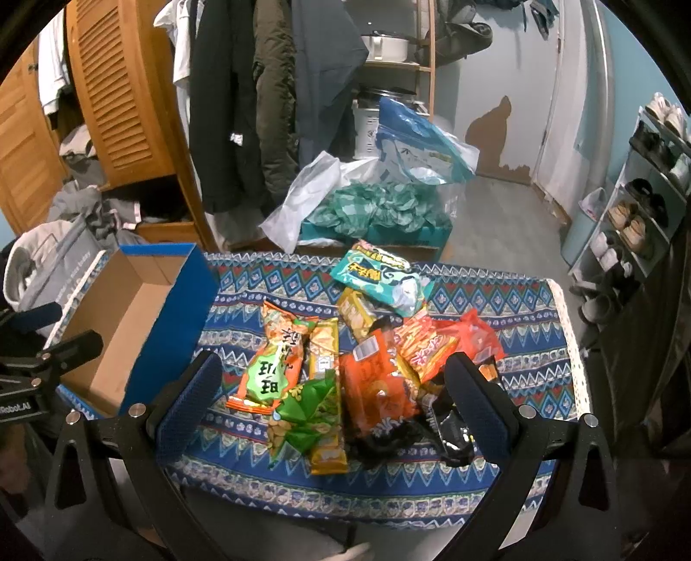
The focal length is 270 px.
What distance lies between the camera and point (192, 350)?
1.236 ft

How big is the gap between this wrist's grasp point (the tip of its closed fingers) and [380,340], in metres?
0.19

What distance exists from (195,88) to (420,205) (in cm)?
61.0

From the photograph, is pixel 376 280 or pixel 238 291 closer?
pixel 376 280

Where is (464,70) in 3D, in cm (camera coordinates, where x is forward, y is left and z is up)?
(98.5, -71.1, 113.6)

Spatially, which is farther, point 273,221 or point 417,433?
point 273,221

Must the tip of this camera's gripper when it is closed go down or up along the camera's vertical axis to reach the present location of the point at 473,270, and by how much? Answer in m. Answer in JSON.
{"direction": "up", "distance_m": 0.052}

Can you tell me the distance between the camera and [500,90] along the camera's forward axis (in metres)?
1.01

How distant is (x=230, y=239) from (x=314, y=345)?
0.65 m

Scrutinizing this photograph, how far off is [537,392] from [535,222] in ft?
4.18

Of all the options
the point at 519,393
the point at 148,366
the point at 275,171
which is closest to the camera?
the point at 148,366

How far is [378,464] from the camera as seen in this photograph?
0.26m

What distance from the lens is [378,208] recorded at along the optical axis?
21.44 inches

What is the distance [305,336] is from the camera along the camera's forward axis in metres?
0.35

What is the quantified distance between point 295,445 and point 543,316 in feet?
1.41

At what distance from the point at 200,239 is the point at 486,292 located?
0.93m

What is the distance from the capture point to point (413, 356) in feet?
1.04

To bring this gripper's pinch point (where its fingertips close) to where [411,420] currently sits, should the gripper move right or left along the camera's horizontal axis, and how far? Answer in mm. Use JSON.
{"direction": "right", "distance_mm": 77}

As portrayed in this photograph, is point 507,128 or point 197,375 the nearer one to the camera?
point 197,375

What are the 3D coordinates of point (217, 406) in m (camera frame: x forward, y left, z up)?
(0.306, 0.157, -0.171)

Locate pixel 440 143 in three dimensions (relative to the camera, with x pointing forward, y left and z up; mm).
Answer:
(399, -187, 238)

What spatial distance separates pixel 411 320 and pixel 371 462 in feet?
0.62

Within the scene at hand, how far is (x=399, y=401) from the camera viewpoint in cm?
25.4

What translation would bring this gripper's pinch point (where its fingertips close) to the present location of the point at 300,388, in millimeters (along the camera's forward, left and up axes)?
(135, 36, -79)

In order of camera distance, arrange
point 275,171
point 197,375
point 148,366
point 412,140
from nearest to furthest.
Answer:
point 197,375
point 148,366
point 412,140
point 275,171

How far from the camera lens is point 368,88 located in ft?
2.15

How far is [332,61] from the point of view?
418mm
